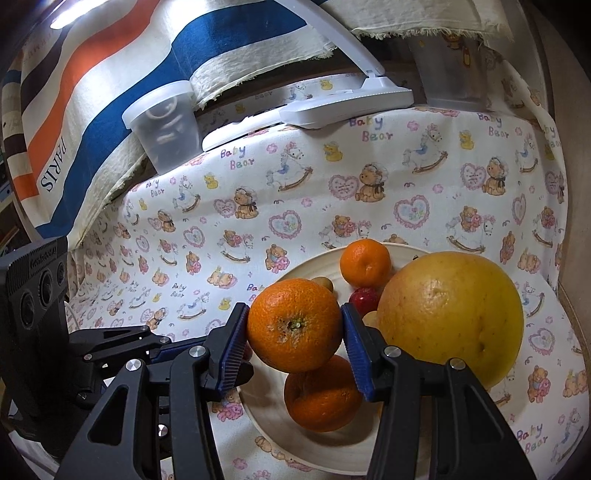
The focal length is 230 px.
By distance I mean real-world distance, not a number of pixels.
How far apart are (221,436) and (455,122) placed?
327 millimetres

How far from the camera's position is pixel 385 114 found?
16.2 centimetres

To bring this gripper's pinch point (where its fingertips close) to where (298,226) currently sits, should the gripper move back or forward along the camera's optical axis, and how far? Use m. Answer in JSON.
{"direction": "forward", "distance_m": 0.108}

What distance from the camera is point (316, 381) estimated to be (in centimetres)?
10.6

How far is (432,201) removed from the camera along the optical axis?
0.183 m

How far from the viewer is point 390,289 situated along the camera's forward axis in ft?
0.365

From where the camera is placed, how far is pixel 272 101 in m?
0.267

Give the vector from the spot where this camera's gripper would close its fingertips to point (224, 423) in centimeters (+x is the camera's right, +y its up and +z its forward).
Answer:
(-5.6, -9.8, 0.1)

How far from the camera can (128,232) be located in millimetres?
318

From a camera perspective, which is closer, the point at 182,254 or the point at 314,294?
the point at 314,294

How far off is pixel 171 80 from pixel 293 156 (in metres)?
0.239

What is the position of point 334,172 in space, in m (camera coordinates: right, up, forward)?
(0.035, 0.070, 0.199)

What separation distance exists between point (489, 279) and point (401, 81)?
0.910 feet

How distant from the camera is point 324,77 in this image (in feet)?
0.762

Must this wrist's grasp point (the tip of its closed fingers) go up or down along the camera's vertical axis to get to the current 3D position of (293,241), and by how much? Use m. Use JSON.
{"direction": "up", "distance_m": 0.045}

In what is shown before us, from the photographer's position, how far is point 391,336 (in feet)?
0.313

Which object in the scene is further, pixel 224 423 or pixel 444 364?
pixel 224 423

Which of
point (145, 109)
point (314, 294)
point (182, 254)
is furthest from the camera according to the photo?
point (182, 254)

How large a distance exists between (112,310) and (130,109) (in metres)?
0.316

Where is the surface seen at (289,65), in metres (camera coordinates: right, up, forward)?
(-0.009, 0.255, 0.240)

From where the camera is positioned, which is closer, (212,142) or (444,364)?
(444,364)

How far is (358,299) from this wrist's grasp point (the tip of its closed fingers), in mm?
64

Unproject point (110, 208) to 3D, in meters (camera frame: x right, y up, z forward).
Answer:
(-0.320, 0.070, 0.292)

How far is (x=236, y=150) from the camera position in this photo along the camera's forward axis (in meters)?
0.207

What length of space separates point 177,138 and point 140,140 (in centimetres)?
6.0

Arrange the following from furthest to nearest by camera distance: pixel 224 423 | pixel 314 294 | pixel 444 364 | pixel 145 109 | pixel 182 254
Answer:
pixel 182 254 > pixel 145 109 > pixel 224 423 > pixel 314 294 > pixel 444 364

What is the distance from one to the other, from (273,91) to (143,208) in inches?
9.71
